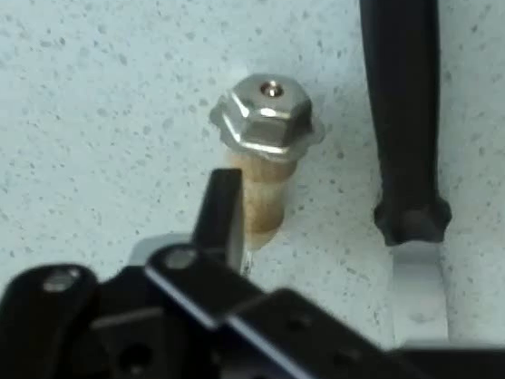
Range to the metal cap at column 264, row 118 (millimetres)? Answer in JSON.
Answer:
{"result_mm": 253}
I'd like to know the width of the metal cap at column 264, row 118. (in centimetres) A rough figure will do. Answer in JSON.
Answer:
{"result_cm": 4}
